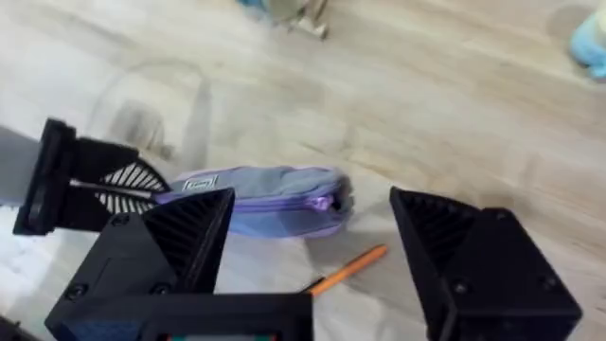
distance camera the spot at x=517, y=93
Answer in millimetres. Digits only.

405

How far does the camera sit from the spot at x=177, y=240 (millimetres)? Digits only.

140

The spot at x=26, y=240 is how far from the camera (millimetres)? Digits only.

492

What's the as-the-crow-flies distance from the spot at x=177, y=240 to the spot at x=26, y=240 (millimetres)? Digits only.

499

What is the Euclidean distance between the spot at x=215, y=70 and the spot at x=255, y=52 (millimetres)? Digits only.

60

